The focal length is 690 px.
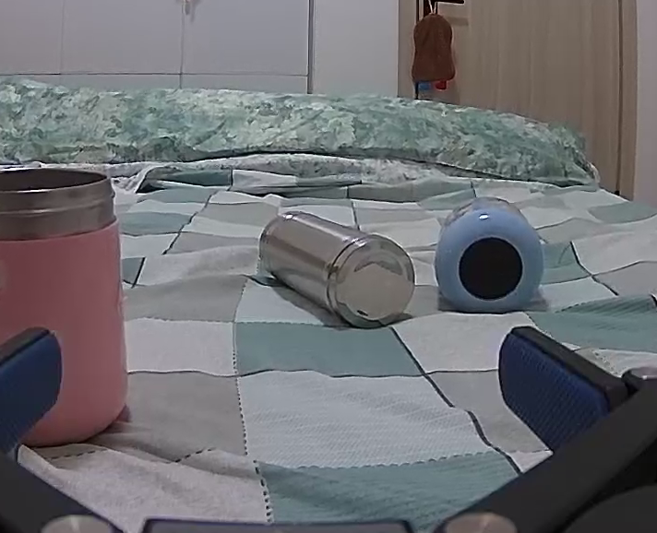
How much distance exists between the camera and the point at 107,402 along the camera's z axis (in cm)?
28.1

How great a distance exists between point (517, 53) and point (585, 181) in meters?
1.20

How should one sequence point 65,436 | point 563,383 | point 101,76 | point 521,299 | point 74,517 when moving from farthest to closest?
point 101,76
point 521,299
point 65,436
point 563,383
point 74,517

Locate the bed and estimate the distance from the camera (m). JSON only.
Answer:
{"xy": [358, 407], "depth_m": 0.319}

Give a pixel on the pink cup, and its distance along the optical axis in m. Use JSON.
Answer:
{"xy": [32, 299], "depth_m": 0.247}

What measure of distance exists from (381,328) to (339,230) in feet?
0.31

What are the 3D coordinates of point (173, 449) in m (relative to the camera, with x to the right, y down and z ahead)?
(-0.060, 0.074, 0.264)

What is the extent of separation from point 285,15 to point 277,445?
205.9 cm

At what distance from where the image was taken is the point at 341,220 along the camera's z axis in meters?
0.84

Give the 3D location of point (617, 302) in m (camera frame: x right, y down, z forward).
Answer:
(0.208, 0.031, 0.469)

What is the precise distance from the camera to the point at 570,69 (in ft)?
7.41

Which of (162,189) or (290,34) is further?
(290,34)

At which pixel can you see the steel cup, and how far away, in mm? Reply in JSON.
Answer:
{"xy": [336, 266], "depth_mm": 455}

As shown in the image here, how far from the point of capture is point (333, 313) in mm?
466

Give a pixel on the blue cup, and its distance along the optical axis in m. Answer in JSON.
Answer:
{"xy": [487, 255], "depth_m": 0.474}

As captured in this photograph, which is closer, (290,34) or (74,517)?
(74,517)

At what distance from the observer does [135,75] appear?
2.13 m

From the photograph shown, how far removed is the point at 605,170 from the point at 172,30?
5.228 feet

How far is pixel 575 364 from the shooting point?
0.12 metres

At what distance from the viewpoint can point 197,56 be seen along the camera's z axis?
213.5cm

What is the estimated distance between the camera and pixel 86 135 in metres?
1.11
